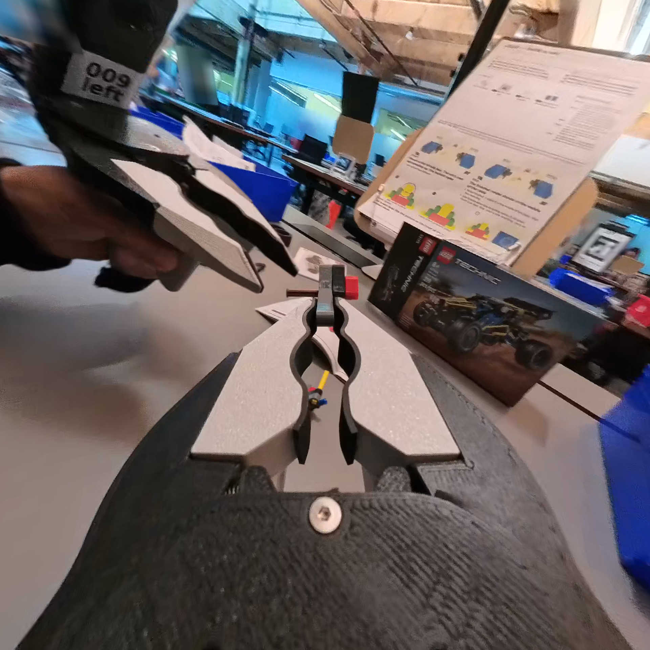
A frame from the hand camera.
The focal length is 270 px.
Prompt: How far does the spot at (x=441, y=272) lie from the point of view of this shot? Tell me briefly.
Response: Looks like 37.7 cm.

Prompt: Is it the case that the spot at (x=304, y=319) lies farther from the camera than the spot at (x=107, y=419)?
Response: no

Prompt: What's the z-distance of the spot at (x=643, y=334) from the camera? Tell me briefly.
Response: I'd estimate 118.5 cm.

